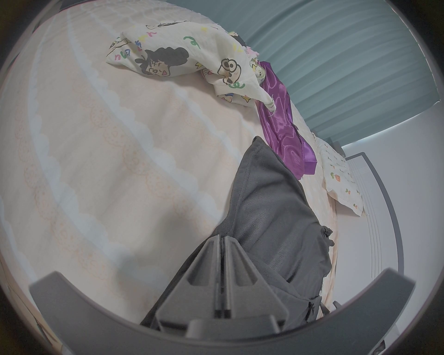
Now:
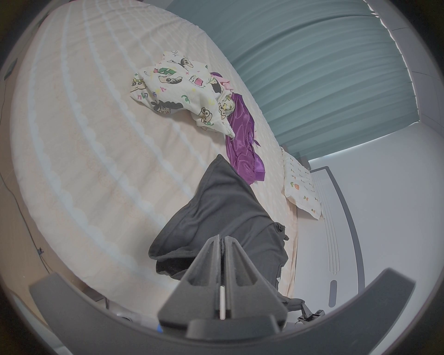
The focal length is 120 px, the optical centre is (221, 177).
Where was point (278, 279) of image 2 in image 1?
[320, 291]
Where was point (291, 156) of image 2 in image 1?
[324, 142]
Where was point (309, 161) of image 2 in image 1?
[343, 148]
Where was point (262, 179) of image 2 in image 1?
[312, 171]
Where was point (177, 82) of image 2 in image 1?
[175, 23]
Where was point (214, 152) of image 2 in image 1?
[248, 134]
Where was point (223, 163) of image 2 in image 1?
[265, 150]
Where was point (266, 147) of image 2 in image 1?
[300, 131]
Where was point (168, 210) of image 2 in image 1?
[171, 256]
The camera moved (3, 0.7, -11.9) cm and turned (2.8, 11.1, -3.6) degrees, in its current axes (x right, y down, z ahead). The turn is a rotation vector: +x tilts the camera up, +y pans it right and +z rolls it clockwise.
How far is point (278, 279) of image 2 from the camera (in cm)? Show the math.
In image 1: (320, 291)
Lens distortion: too large to triangulate
Depth by eye ≈ 41.7 cm
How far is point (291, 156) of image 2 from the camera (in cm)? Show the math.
In image 1: (324, 142)
Lens distortion: too large to triangulate
Depth by eye ≈ 112.4 cm
